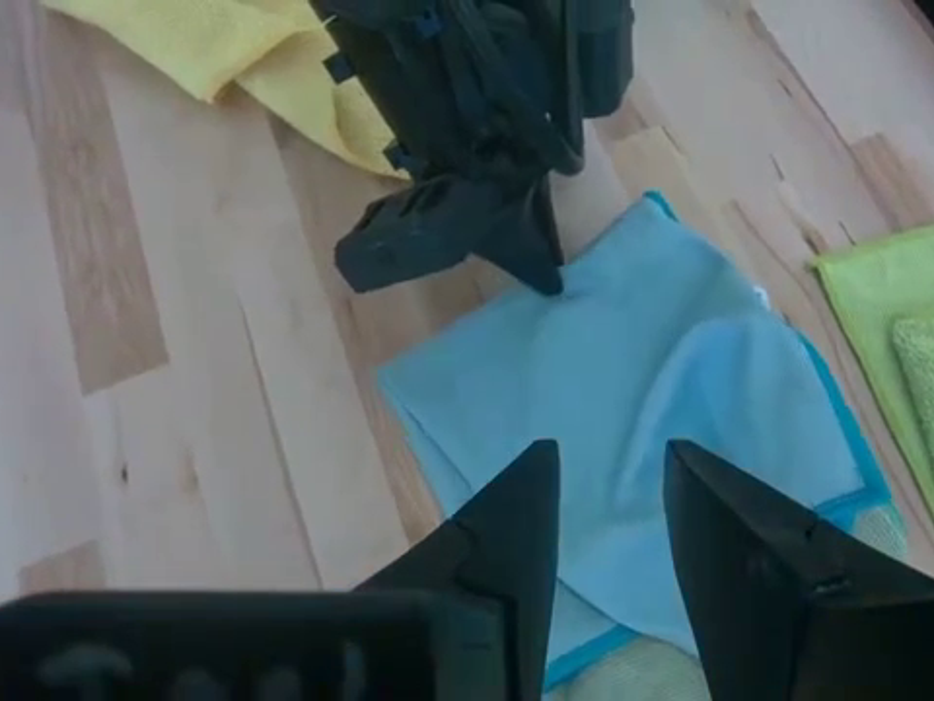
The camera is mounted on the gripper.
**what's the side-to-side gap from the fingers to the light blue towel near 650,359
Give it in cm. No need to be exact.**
4 right

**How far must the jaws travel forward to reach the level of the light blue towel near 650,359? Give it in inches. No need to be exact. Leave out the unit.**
8

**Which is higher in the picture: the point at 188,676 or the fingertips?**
the fingertips

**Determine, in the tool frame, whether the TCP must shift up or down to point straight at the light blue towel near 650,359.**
down

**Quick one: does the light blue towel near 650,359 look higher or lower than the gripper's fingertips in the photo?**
higher

